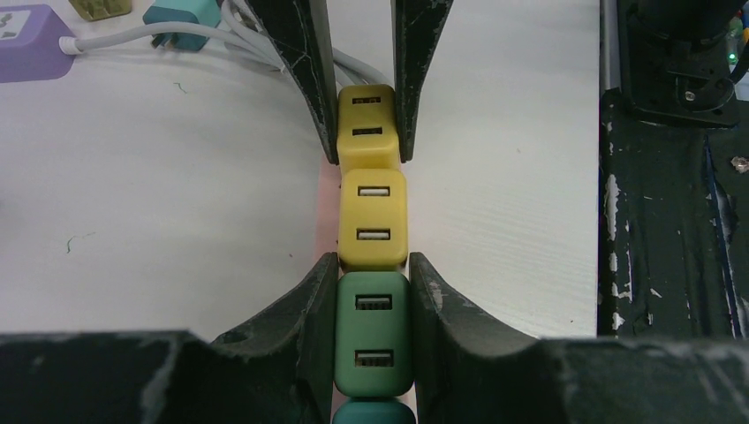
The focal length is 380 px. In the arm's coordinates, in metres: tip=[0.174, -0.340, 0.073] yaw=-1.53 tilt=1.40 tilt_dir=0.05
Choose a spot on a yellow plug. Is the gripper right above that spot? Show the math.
Yellow plug: at (373, 225)
Going straight down, the gripper lands at: (375, 261)
Gap right in the image ~ 0.000 m
Gap up in the image ~ 0.008 m
Image right, in the arm's axes = (cos(yaw), sin(yaw)) = (cos(-1.53), sin(-1.53)) = (0.041, -0.999)
Image up, in the arm's axes = (-sin(yaw), cos(yaw)) = (0.999, 0.041)
Move = gap right * image right + gap up * image up = 0.000 * (0.041, -0.999) + 0.008 * (0.999, 0.041) = (0.008, 0.000) m
Goal = tip + move = (0.174, -0.340) + (0.008, 0.000) = (0.182, -0.340) m
Length of the move = sqrt(0.008**2 + 0.000**2) = 0.008 m
Lined up (within 0.02 m)? 0.008 < 0.02, so yes
